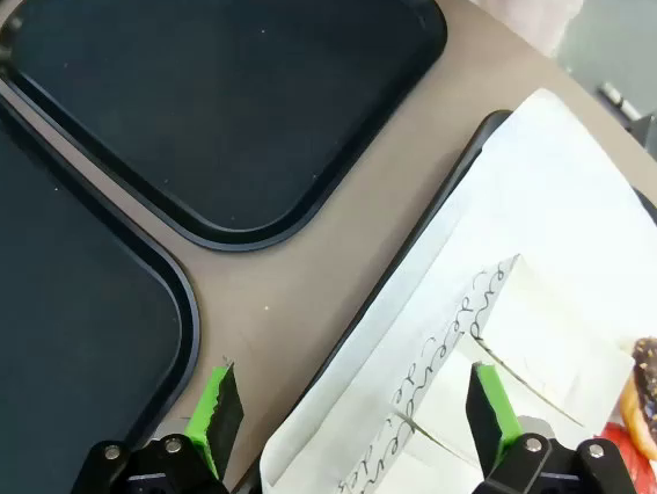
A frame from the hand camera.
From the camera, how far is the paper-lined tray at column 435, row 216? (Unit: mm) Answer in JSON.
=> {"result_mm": 245}
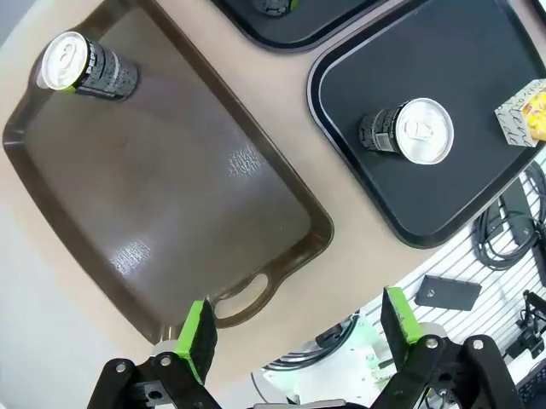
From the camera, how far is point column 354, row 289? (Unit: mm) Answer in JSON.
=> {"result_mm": 376}
